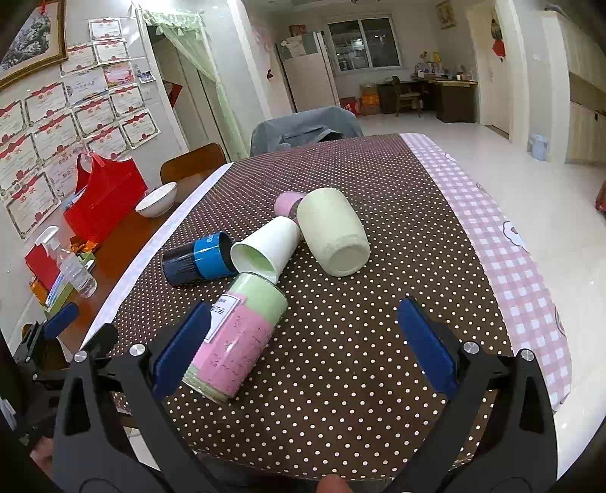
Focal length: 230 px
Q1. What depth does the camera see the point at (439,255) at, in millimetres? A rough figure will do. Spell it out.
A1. Two hundred sixty-five millimetres

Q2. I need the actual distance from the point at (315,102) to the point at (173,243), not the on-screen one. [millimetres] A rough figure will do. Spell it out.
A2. Three thousand six hundred thirty-six millimetres

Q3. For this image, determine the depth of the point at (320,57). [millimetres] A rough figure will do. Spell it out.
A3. Two thousand eight hundred fifty-nine millimetres

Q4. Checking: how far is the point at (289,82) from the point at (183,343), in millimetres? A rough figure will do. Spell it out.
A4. Three thousand nine hundred ninety-six millimetres

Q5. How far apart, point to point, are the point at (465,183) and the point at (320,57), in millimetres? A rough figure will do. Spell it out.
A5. Three thousand six hundred twenty-three millimetres

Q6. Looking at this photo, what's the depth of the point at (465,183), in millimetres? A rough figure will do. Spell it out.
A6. Three hundred seventy-three millimetres

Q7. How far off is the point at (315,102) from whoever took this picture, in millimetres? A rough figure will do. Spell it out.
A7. Three thousand three hundred fifty-seven millimetres

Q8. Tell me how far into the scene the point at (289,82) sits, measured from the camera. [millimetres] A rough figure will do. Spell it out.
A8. Three thousand one hundred ninety-eight millimetres

